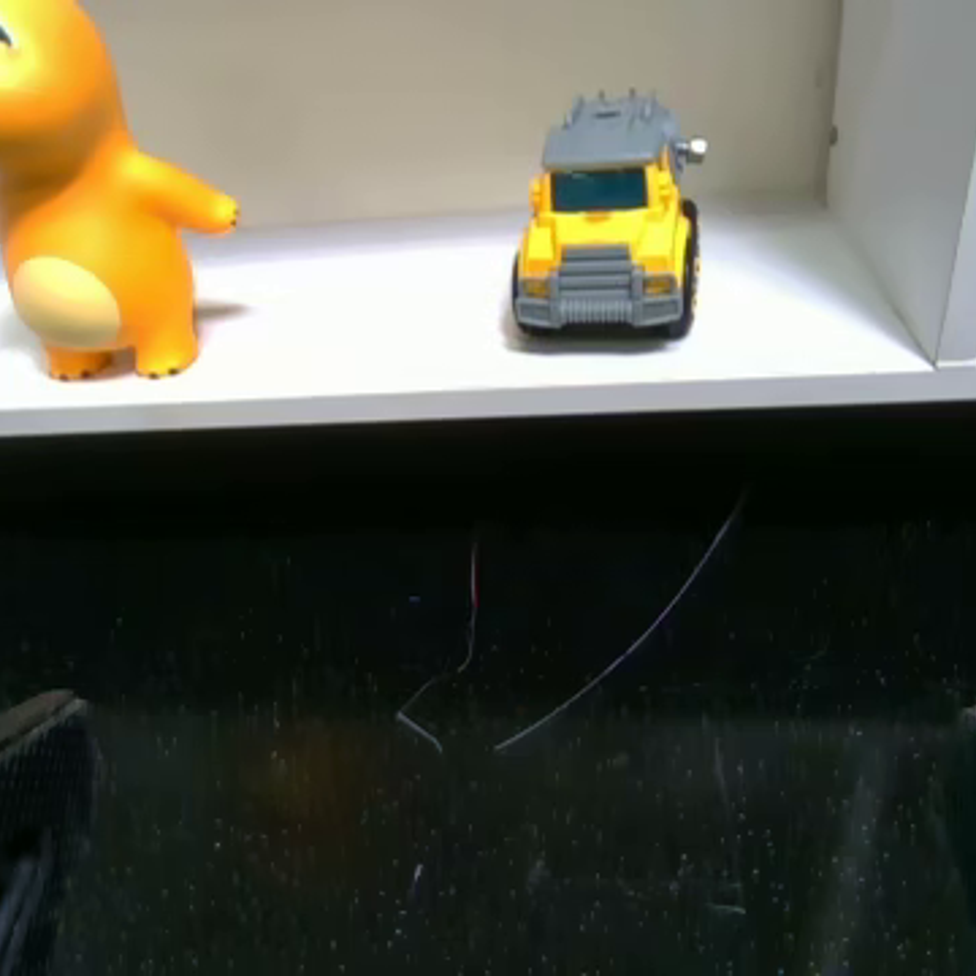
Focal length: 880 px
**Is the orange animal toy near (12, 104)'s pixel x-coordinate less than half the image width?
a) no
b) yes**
b) yes

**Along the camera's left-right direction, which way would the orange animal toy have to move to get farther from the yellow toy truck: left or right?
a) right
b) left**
b) left

